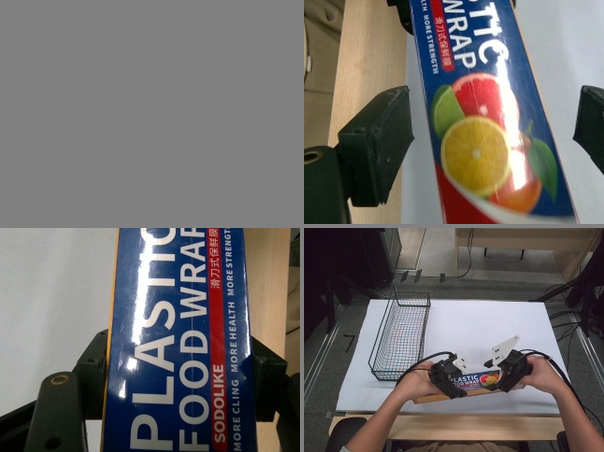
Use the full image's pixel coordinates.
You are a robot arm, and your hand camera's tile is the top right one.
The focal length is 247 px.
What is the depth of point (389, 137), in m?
0.08
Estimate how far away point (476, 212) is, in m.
0.09
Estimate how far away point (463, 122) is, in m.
0.10
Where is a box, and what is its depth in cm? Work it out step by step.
Location: (490, 128)
Opposite edges: (426, 103), (535, 85)
Apparent size = √((535 - 426)² + (103 - 85)²) = 110 px
True size ≈ 4.7 cm
Distance = focal length × true size / apparent size = 247 × 4.7 / 110 = 10.6 cm
